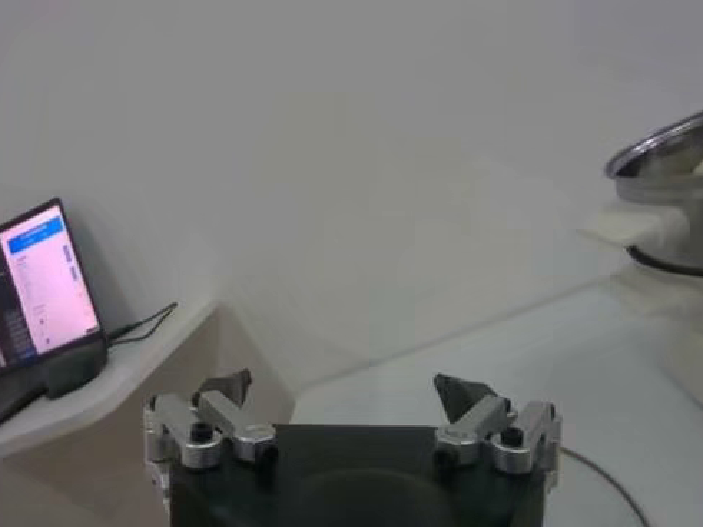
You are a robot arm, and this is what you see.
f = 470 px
Prompt: please estimate depth for pixel (206, 308)
Response: about 0.722 metres

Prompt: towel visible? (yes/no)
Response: no

